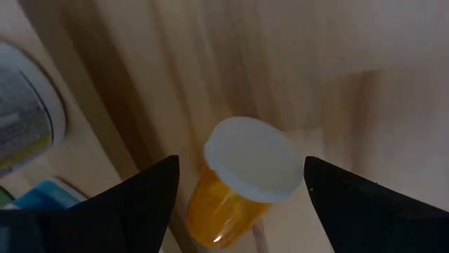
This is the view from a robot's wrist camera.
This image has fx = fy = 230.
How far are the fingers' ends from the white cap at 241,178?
Roughly 0.7 in.
